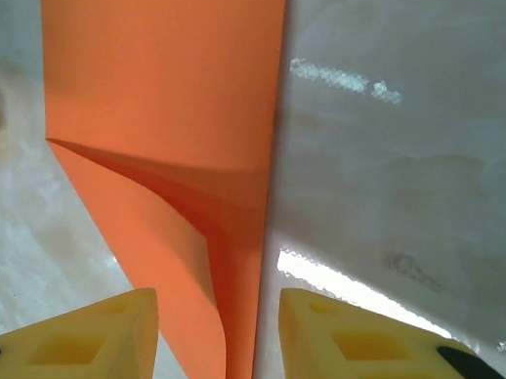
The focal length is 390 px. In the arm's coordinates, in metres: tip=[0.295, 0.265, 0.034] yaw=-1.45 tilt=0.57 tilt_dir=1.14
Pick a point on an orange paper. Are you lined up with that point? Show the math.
Orange paper: pixel (163, 15)
Spot straight below the gripper: (260, 265)
Offset right in the image ≈ -0.030 m
Offset up in the image ≈ 0.074 m
Image right, in the arm's axes = (cos(yaw), sin(yaw)) = (cos(-1.45), sin(-1.45)) = (0.121, -0.993)
Image up, in the arm's axes = (-sin(yaw), cos(yaw)) = (0.993, 0.121)
Move = offset right × image right + offset up × image up = -0.030 × (0.121, -0.993) + 0.074 × (0.993, 0.121) = (0.070, 0.039) m
Target = tip + move = (0.295, 0.265) + (0.070, 0.039) = (0.365, 0.304) m
Length of the move = √(0.070² + 0.039²) = 0.080 m
Lined up (within 0.02 m)? 0.080 ≥ 0.02, so no
